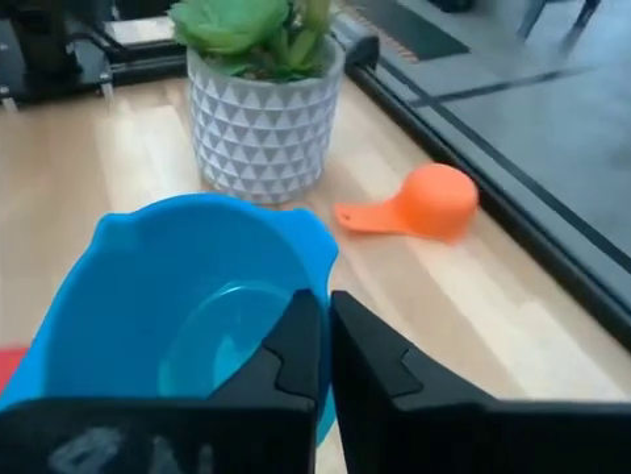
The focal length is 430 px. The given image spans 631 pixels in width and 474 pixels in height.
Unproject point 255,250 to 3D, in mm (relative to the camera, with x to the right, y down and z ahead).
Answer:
(-18, 4, 130)

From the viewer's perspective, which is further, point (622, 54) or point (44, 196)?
point (622, 54)

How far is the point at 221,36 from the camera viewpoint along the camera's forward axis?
12.06 inches

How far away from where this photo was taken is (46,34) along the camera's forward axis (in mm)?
443

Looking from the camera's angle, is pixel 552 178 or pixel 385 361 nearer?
pixel 385 361

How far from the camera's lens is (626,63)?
2756mm

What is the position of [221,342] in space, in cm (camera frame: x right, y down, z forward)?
(-3.1, 3.5, 13.8)

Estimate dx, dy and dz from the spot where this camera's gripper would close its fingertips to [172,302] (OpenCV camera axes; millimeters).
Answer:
(-49, 3, 28)

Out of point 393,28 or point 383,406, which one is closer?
point 383,406

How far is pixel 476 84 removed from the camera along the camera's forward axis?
2.412 m

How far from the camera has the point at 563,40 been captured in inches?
114.74

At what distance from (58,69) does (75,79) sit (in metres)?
0.024

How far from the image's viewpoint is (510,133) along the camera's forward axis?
2.122 metres

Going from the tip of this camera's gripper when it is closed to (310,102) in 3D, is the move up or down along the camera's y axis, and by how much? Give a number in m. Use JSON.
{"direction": "up", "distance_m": 0.124}

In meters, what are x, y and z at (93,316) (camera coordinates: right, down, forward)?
(-0.065, 0.023, 0.121)

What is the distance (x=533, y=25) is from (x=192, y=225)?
351.9cm

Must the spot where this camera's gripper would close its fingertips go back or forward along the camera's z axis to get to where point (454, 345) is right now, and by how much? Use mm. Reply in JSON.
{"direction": "forward", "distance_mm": 221}

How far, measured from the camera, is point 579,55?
2.783 meters

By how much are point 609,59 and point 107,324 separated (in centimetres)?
343.7

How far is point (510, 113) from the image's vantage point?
2243 millimetres

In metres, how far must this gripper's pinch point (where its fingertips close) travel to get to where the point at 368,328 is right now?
0.029

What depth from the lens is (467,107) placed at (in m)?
2.243

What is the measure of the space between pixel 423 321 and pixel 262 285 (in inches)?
9.13

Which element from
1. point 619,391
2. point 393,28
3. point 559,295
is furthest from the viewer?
point 393,28

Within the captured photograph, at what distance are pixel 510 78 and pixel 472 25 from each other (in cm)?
70.4

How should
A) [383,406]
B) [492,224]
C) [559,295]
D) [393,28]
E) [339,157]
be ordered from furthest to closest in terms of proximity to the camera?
[393,28] → [339,157] → [492,224] → [559,295] → [383,406]

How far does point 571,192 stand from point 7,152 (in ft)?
6.598
